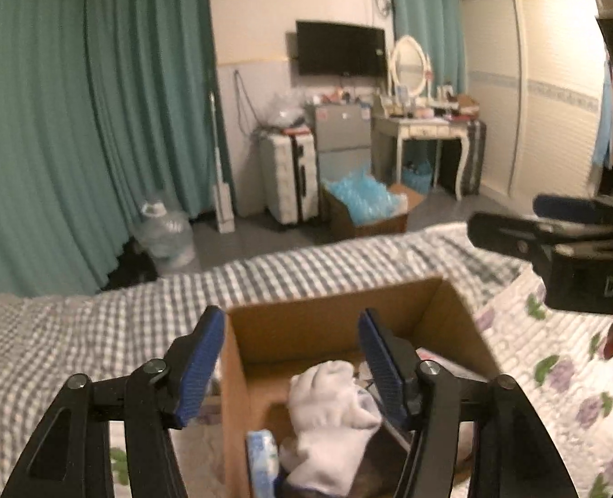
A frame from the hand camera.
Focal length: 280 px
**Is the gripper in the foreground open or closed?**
The gripper is open.

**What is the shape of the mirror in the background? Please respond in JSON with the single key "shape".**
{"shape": "oval"}

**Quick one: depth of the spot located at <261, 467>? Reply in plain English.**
From the viewpoint of this photo, the spot located at <261, 467> is 160 millimeters away.

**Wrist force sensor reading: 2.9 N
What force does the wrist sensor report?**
2.9 N

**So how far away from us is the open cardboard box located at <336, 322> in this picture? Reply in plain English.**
The estimated depth of the open cardboard box located at <336, 322> from the camera is 251 millimeters.

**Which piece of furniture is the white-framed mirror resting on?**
The white dressing table

